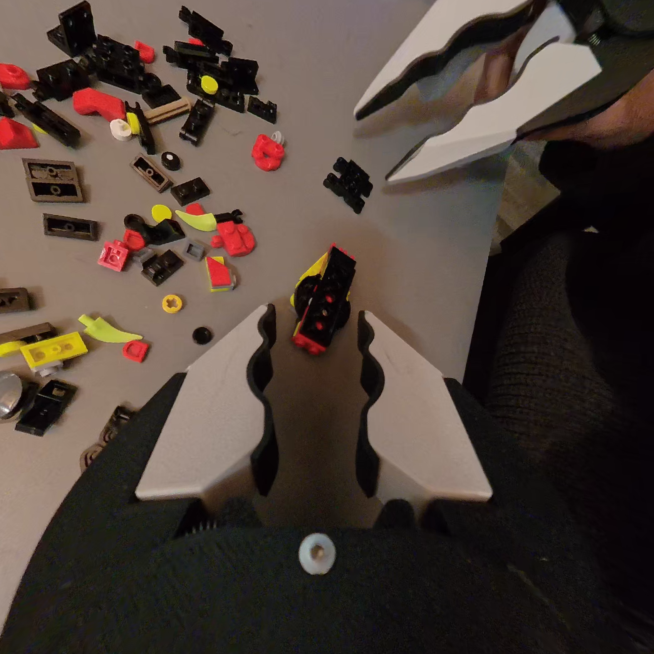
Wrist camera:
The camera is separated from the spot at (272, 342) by 4 in.
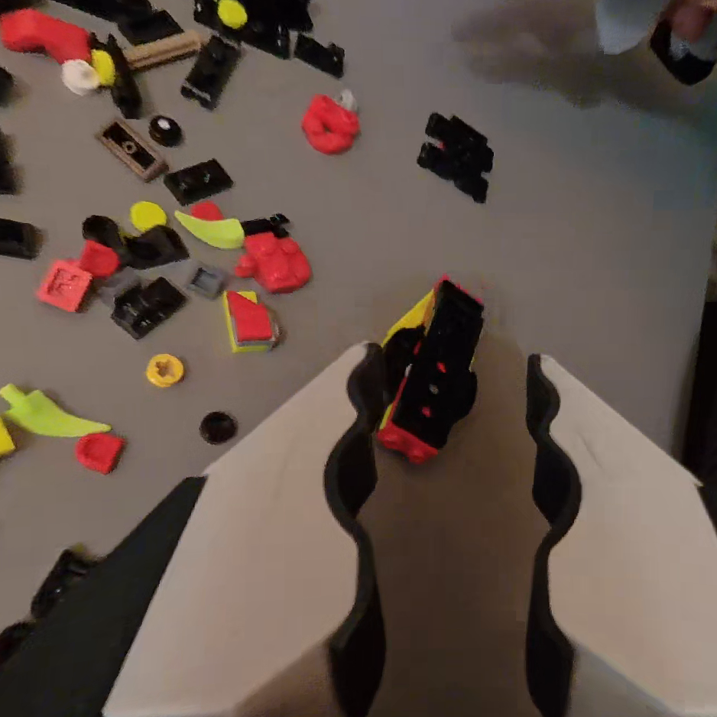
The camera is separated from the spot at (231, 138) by 8 in.
